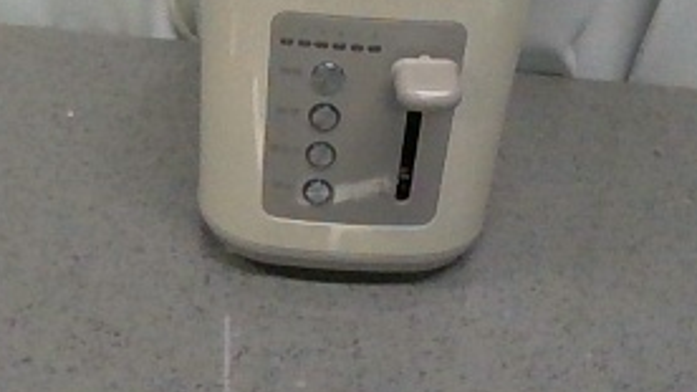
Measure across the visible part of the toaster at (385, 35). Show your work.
True size ≈ 14.2 cm
Edge pixels: (200, 27), (521, 41)
Size in the image = √((521 − 200)² + (41 − 27)²) = 321 px
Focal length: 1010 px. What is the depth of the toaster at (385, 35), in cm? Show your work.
Distance from the camera = focal length × true size / size in the image = 1010 × 14.2 / 321 = 44.7 cm
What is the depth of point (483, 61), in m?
0.439
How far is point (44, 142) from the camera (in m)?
0.619
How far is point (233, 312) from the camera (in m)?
0.496
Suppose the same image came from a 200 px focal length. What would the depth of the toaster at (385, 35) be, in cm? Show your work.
Distance from the camera = focal length × true size / size in the image = 200 × 14.2 / 321 = 8.8 cm
